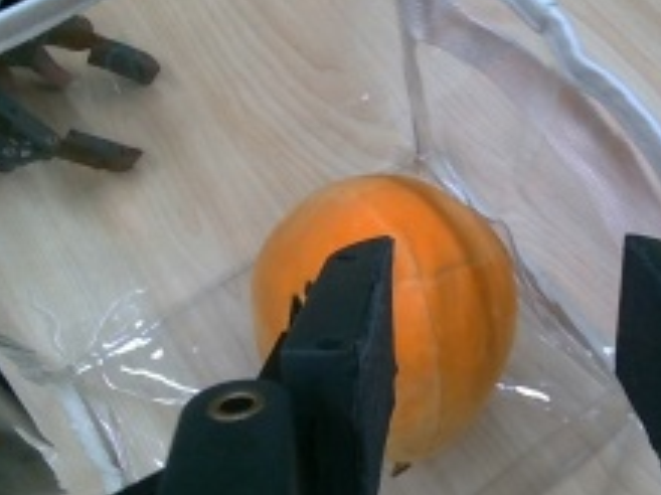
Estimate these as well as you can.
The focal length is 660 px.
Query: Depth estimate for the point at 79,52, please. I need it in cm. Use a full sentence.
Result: From the viewpoint of this photo, the point at 79,52 is 47.5 centimetres away.
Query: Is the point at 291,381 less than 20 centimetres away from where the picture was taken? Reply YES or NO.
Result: YES.
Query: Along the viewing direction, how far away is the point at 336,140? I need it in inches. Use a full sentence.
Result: The estimated depth of the point at 336,140 from the camera is 16.3 inches.
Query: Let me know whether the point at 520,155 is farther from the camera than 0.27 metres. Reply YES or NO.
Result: YES.
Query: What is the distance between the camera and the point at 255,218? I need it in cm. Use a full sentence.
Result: From the viewpoint of this photo, the point at 255,218 is 40.3 centimetres away.
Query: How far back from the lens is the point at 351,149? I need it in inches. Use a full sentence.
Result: From where the picture was taken, the point at 351,149 is about 16.1 inches away.
